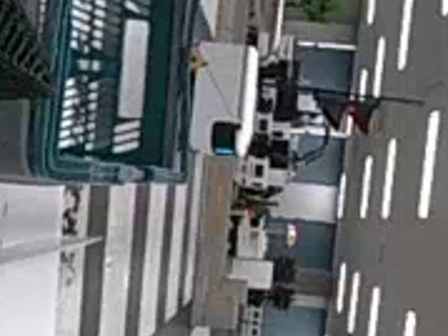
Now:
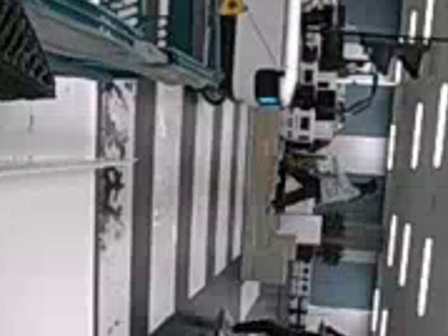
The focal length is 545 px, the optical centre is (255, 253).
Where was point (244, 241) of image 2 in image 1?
[195, 287]
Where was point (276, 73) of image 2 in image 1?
[233, 126]
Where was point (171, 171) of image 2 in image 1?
[125, 218]
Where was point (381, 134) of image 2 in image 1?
[332, 183]
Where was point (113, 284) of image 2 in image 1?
[62, 332]
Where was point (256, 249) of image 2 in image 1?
[207, 294]
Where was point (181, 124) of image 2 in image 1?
hidden
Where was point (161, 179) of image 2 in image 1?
[115, 225]
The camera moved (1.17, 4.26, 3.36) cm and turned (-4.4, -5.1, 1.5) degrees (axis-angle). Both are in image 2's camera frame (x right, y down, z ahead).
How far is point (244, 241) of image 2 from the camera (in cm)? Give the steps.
Match in image 1: (195, 287)
Lens distortion: small
Corrected for the turn = (195, 287) rotated by (4.4, 5.1, -1.5) degrees = (244, 246)
Shift in y = 246 - 241 = 5 px, too small to triangulate
Estimated depth ≈ 673.0 cm
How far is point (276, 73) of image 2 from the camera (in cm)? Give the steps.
Match in image 1: (233, 126)
Lens distortion: small
Corrected for the turn = (233, 126) rotated by (4.4, 5.1, -1.5) degrees = (278, 81)
Shift in y = 81 - 73 = 8 px, too small to triangulate
Estimated depth ≈ 353.6 cm
